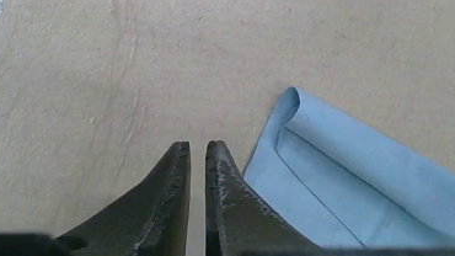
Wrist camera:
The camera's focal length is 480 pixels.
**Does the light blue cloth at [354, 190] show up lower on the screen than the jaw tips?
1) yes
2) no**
1)

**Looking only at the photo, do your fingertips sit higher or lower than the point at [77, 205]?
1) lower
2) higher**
2)

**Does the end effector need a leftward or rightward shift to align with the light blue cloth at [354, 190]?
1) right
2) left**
1)

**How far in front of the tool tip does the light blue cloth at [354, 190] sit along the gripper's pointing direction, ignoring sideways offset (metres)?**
0.023 metres

